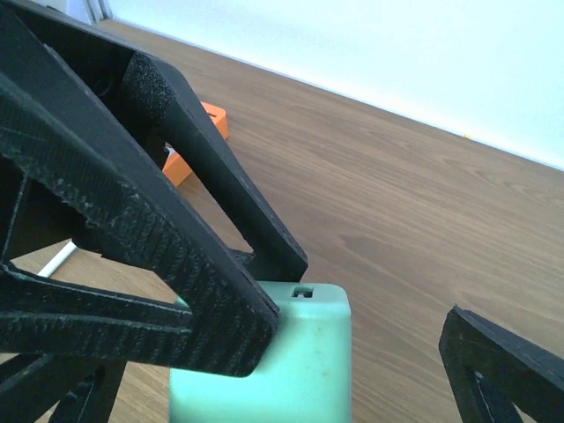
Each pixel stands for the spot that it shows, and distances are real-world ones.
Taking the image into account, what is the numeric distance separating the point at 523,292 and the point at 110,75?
33.5 centimetres

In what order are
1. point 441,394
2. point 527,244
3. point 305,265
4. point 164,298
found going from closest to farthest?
1. point 305,265
2. point 441,394
3. point 164,298
4. point 527,244

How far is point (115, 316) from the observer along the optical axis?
6.4cm

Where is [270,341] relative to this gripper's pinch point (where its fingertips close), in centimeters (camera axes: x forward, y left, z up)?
(-3.1, 0.3, 0.9)

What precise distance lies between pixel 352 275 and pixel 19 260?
0.273 m

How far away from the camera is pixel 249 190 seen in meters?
0.096

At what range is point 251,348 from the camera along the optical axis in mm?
64

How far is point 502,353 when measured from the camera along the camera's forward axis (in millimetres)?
70

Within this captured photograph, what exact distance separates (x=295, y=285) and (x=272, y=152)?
31.4cm

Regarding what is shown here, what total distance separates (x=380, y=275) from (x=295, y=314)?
238 millimetres

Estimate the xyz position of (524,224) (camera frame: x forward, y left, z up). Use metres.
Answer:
(0.340, -0.240, -0.011)

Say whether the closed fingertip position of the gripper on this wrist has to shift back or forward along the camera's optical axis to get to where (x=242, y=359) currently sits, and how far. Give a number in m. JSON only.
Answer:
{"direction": "back", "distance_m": 0.031}

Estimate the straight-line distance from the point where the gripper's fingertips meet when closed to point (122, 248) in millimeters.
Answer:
60

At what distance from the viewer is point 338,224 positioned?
1.066 feet

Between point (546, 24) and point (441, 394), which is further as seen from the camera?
point (546, 24)

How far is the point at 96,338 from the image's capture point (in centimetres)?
6.2

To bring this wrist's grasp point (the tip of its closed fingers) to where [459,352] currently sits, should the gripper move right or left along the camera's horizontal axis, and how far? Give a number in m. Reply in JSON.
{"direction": "right", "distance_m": 0.044}

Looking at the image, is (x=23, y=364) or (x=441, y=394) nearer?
(x=23, y=364)

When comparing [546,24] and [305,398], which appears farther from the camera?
[546,24]

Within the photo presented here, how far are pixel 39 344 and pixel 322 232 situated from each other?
0.884ft

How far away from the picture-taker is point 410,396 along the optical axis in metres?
0.231

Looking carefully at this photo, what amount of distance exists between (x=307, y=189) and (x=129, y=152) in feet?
0.977

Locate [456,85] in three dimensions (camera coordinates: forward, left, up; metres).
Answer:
(0.422, -0.213, 0.157)

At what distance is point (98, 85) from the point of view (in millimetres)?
92

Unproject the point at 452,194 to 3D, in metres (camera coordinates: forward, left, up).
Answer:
(0.361, -0.178, 0.020)

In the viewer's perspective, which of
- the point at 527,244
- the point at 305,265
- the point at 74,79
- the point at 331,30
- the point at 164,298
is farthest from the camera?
the point at 331,30

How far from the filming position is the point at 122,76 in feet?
0.324
